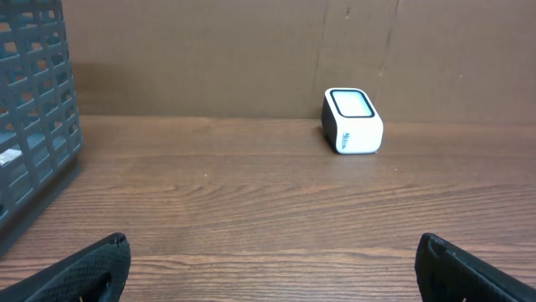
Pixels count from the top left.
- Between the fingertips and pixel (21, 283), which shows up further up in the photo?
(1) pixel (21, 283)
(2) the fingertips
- (2)
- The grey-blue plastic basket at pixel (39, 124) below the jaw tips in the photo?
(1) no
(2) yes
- (1)
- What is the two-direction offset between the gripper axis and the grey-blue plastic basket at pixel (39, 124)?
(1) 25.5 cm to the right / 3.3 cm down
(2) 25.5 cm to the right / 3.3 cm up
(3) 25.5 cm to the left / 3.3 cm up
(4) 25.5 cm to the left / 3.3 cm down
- (4)
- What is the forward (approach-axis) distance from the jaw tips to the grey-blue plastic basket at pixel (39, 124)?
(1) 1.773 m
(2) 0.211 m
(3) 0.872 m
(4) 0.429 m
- (2)
